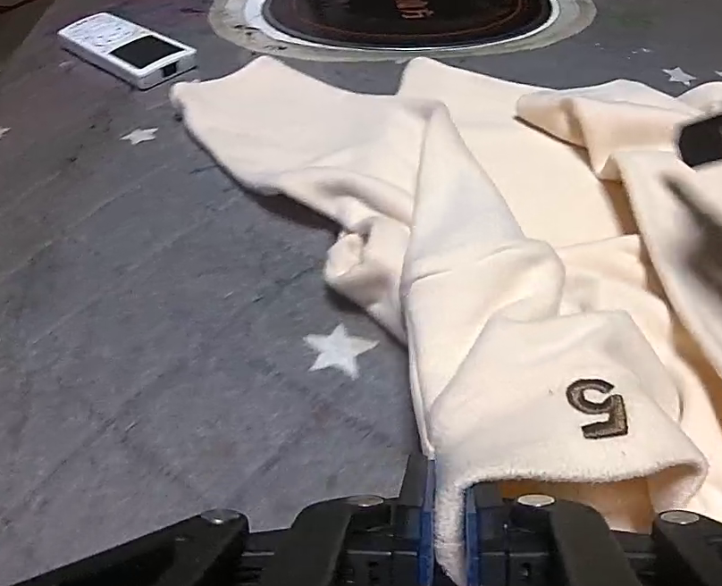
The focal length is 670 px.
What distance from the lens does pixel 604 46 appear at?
1.424 feet

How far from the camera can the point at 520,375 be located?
0.170 m

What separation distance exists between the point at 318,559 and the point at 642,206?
21.2 cm

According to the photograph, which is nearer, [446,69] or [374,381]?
[374,381]

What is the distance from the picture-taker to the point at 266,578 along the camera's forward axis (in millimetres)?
80

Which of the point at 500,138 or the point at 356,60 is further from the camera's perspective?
the point at 356,60

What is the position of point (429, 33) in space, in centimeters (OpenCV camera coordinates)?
(4.6, -19.1, 46.0)

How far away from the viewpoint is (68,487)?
0.201 meters

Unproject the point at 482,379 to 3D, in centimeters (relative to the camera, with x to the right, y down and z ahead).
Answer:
(3.2, 2.3, 17.2)

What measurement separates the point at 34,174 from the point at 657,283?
1.075ft

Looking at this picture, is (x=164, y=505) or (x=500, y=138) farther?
(x=500, y=138)

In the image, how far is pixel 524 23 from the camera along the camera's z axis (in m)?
0.469

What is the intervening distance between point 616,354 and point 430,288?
0.214 ft

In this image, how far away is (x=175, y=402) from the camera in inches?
8.84

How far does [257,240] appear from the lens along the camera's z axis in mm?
285

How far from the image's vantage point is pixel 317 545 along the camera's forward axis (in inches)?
3.57

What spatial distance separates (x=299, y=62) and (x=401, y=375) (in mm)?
271

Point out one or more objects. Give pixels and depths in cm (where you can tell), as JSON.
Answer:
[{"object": "cream sweatshirt", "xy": [533, 238]}, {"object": "grey star-patterned table cover", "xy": [87, 306], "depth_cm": 26.2}]
